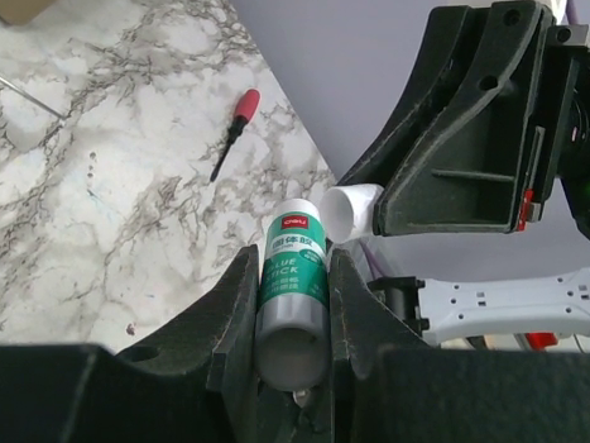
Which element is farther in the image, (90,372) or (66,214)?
(66,214)

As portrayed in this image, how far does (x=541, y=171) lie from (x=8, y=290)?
351 mm

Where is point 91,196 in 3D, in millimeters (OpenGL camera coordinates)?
(-175, 22, -434)

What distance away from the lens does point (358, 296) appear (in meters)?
0.103

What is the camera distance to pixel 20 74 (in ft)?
1.353

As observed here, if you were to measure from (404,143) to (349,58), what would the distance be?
1.873ft

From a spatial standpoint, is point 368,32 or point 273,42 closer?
point 368,32

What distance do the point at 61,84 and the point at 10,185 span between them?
0.368 feet

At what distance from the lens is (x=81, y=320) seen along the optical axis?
39.6cm

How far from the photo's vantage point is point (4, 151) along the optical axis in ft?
1.257

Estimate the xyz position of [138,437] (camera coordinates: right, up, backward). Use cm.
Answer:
(-1.0, -1.4, -3.2)

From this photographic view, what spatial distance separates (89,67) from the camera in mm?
471

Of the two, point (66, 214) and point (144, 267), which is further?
point (144, 267)

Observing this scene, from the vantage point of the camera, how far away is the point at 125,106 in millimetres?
493

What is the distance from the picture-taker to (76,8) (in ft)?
1.570

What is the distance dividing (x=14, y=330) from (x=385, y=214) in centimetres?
29.9

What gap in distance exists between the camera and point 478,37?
225 millimetres

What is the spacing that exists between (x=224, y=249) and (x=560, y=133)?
393 millimetres

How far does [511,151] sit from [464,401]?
20.4 centimetres

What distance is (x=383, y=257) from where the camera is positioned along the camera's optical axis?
86.5 cm

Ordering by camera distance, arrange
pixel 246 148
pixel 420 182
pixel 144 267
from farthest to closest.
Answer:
pixel 246 148 → pixel 144 267 → pixel 420 182

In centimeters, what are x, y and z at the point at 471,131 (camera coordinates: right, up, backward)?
(7.7, 3.9, -20.9)

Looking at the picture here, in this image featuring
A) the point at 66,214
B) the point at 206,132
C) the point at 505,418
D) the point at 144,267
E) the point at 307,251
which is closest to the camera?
the point at 505,418
